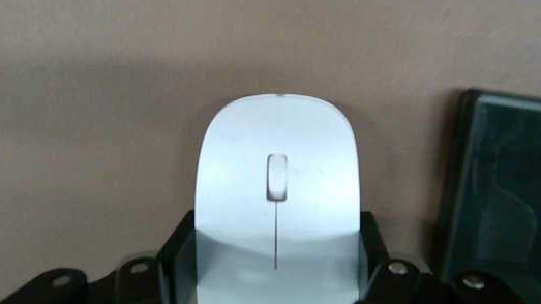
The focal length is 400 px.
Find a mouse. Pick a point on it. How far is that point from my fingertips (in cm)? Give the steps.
Where the fingertips would meet: pixel (280, 252), depth ≈ 16.4 cm
Mouse: pixel (277, 200), depth ≈ 13.5 cm
Forward = object depth - fingertip depth = 13.5 - 16.4 = -2.9 cm
Right of the fingertips ≈ 0.1 cm
Down from the fingertips ≈ -2.9 cm
Straight-line distance = sqrt(forward^2 + right^2 + down^2) = sqrt((-2.9)^2 + 0.1^2 + (-2.9)^2) = 4.1 cm
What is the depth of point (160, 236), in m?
0.162
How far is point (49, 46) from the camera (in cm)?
15.7
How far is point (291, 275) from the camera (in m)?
0.134
